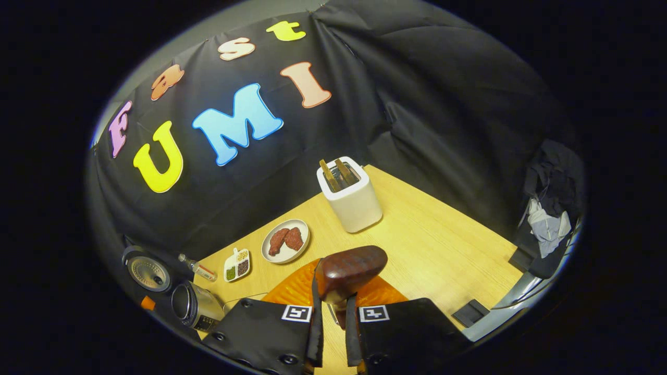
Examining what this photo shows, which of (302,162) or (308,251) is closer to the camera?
(308,251)

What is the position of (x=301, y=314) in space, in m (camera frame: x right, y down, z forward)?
(-0.016, 0.067, 0.058)

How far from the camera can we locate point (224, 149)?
601 mm

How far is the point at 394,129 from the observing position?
80.6cm

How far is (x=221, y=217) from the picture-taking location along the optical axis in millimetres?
686

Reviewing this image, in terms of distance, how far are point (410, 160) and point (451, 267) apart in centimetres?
71.8

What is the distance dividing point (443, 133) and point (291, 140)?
28.78 inches

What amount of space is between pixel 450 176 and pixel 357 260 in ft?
2.806

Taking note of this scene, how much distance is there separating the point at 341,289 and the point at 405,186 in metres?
0.507

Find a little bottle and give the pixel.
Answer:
[198,269]

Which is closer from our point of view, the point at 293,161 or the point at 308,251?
the point at 308,251

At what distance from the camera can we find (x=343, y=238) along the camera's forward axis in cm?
46.3

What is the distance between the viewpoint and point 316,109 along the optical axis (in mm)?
714

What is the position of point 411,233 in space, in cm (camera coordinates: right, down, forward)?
(19.2, 11.7, 37.4)

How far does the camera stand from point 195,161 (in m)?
0.547

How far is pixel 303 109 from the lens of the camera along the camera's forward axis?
2.263 feet

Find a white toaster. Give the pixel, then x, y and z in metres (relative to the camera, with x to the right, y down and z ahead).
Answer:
[349, 200], at (0.036, 0.023, 0.388)

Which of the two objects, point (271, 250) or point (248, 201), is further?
point (248, 201)

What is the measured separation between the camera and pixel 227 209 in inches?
27.17

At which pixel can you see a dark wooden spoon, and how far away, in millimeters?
(349,266), 69 millimeters
